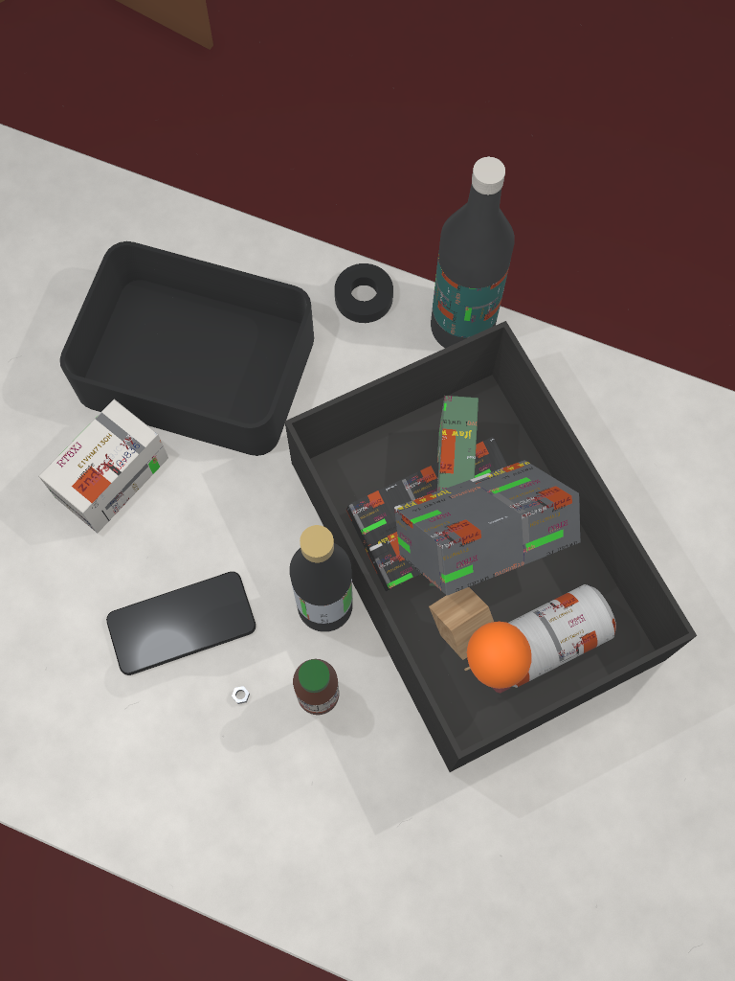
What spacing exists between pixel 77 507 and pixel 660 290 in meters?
1.48

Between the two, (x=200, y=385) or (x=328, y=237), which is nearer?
(x=200, y=385)

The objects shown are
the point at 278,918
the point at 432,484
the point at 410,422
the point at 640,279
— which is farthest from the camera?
the point at 640,279

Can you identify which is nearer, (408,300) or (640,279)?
(408,300)

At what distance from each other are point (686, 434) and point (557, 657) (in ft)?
1.06

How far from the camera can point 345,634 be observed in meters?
1.21

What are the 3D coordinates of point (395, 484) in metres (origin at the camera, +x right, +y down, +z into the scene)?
(0.030, -0.007, 1.205)

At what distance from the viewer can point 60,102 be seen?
7.993 feet

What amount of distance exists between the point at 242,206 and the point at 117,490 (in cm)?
127.7

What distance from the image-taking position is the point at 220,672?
1196 millimetres

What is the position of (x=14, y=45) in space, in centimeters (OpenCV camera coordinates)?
(-77.5, -97.7, 248.8)

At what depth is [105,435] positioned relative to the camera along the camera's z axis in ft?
3.97

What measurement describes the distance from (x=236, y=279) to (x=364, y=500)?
0.30 m

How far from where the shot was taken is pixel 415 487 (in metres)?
1.21

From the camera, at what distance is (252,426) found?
120.5 centimetres

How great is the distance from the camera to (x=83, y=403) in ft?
4.24

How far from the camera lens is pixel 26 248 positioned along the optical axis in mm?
1370
